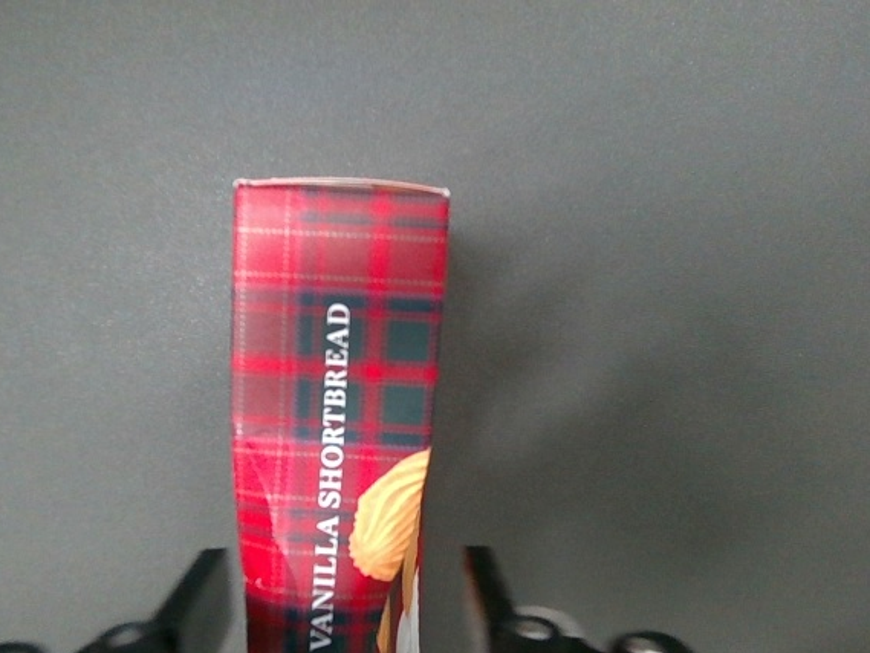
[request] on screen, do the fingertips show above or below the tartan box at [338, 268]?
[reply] Below
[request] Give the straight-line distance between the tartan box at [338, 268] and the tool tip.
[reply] Approximately 9.3 cm
